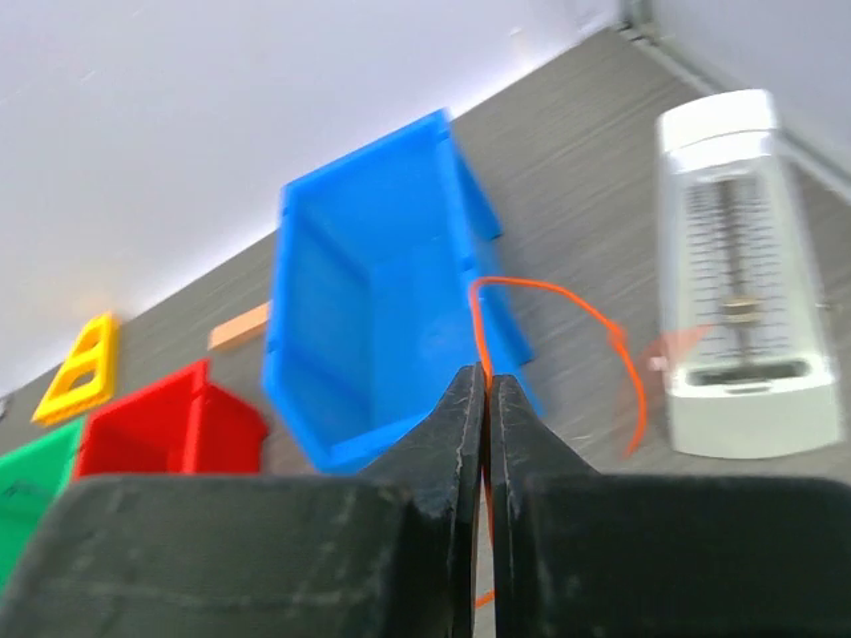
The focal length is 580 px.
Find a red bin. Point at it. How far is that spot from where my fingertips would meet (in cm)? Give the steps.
Where the fingertips would meet: at (486, 386), depth ≈ 14.9 cm
Red bin: at (144, 432), depth ≈ 48.4 cm
Ahead = object depth − fingertip depth = 48.4 − 14.9 = 33.5 cm
Right of the fingertips ≈ -29.7 cm
Down from the fingertips ≈ 7.8 cm
Total distance = √(ahead² + right² + down²) = √(33.5² + (-29.7)² + 7.8²) = 45.4 cm
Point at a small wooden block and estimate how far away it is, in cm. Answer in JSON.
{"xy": [242, 328], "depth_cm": 55.9}
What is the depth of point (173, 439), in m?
0.499
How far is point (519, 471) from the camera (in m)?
0.083
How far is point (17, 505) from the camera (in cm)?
49.0
